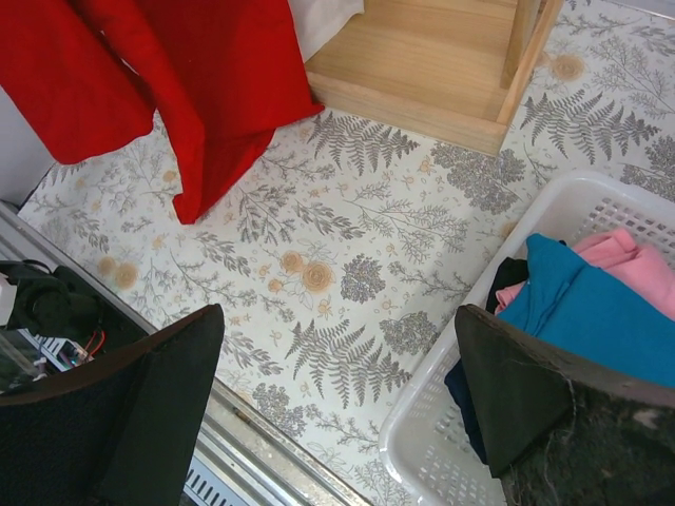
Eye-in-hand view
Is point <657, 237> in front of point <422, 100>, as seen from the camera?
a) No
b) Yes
b
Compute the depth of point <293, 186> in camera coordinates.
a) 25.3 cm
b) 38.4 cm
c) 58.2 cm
c
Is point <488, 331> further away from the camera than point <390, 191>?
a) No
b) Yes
a
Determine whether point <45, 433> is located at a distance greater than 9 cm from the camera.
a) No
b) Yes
a
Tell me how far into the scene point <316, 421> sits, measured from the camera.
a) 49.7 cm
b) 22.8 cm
a
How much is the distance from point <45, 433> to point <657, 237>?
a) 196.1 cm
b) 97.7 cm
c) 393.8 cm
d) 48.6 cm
d
